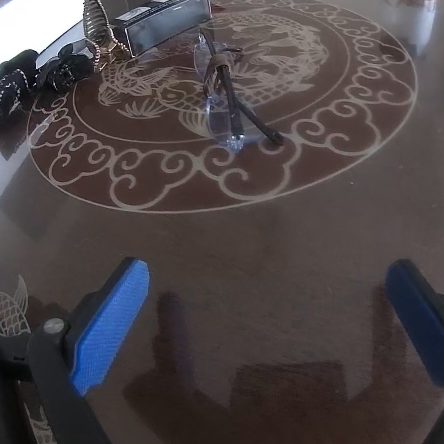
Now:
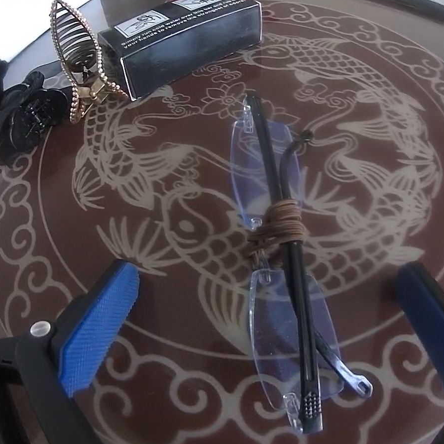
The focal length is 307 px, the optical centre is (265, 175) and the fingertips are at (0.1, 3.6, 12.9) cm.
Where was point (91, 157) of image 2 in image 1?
[110, 85]
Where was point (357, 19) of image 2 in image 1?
out of view
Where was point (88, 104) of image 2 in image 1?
[104, 62]
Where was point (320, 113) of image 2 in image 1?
[248, 41]
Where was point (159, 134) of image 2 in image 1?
[151, 67]
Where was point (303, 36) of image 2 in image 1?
[240, 10]
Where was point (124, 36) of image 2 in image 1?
[124, 20]
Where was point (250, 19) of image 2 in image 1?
[203, 2]
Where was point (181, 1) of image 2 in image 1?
out of view
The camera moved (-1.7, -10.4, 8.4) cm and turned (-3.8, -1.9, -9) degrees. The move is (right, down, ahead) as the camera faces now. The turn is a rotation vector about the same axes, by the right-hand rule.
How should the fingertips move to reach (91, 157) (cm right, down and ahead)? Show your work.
In image 1: (110, 85)
Lens distortion: too large to triangulate
Depth ≈ 14.9 cm
Right of the camera ≈ -9.5 cm
Down from the camera ≈ -1.0 cm
From the fingertips = (right, down, depth) - fingertips = (-9.5, -1.0, 14.9) - (0.1, 3.6, 12.9) = (-9.6, -4.6, 2.0) cm
Between the fingers? no
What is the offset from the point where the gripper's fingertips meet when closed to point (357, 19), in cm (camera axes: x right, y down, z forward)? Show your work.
In image 1: out of view, so can't triangulate
Depth ≈ 24.1 cm
Right of the camera ≈ 8.3 cm
Down from the camera ≈ -13.9 cm
From the fingertips = (right, down, depth) - fingertips = (8.3, -13.9, 24.1) - (0.1, 3.6, 12.9) = (8.2, -17.5, 11.2) cm
Between the fingers? no
